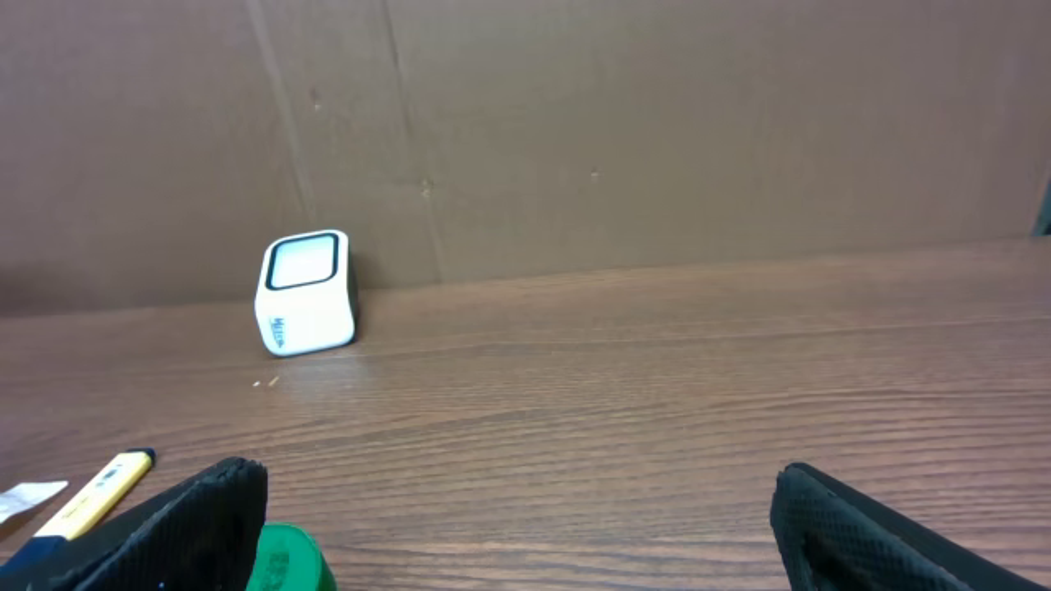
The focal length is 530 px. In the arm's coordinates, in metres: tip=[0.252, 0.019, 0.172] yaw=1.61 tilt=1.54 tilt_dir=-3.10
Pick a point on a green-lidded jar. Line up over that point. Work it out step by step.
Green-lidded jar: pixel (289, 563)
Where the gripper would land: below the picture
Error right in the picture: about -0.104 m
Error up in the picture: about 0.068 m
Picture right, in the arm's axes = (cos(yaw), sin(yaw)) = (cos(1.61), sin(1.61)) = (-0.039, 0.999)
Picture up, in the arm's axes = (-sin(yaw), cos(yaw)) = (-0.999, -0.039)
Move = error right * picture right + error up * picture up = -0.104 * (-0.039, 0.999) + 0.068 * (-0.999, -0.039) = (-0.064, -0.107) m
Target = tip + move = (0.252, 0.019) + (-0.064, -0.107) = (0.188, -0.088) m
Distance to move = sqrt((-0.064)^2 + (-0.107)^2) = 0.125 m
Lined up before the move (within 0.02 m)? 0.125 >= 0.02, so no
